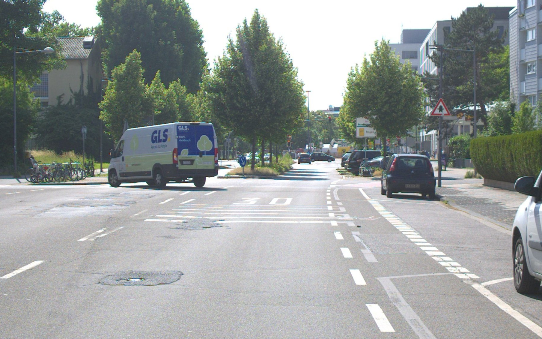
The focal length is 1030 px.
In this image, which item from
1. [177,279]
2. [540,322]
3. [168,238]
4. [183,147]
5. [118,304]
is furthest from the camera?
[183,147]

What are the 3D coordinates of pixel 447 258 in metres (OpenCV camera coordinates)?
(2.54, 1.26, 14.76)

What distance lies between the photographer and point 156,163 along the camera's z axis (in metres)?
41.5

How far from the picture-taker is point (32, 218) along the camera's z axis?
22.7 meters

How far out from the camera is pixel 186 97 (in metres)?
74.2

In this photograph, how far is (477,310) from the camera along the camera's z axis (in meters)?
9.95

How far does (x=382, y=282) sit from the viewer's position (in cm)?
1207

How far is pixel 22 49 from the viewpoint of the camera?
7186 centimetres

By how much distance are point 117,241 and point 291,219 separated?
643 cm

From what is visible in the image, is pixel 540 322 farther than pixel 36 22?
No

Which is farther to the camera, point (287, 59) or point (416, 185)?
point (287, 59)

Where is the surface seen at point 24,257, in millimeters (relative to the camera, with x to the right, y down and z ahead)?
(-3465, 1222, 14426)

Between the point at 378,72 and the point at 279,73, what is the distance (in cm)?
589

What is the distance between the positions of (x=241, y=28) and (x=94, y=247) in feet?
157

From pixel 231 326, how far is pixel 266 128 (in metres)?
52.5

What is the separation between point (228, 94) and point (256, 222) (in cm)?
4069

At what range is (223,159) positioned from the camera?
40391 millimetres

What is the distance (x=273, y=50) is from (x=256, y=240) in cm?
4513

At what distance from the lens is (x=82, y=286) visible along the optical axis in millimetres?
11448

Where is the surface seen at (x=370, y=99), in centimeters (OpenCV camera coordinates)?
(590, -415, 6093)

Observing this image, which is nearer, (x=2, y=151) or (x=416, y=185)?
(x=416, y=185)

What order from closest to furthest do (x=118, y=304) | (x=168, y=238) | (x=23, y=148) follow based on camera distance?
(x=118, y=304), (x=168, y=238), (x=23, y=148)

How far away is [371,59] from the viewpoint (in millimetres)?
60589
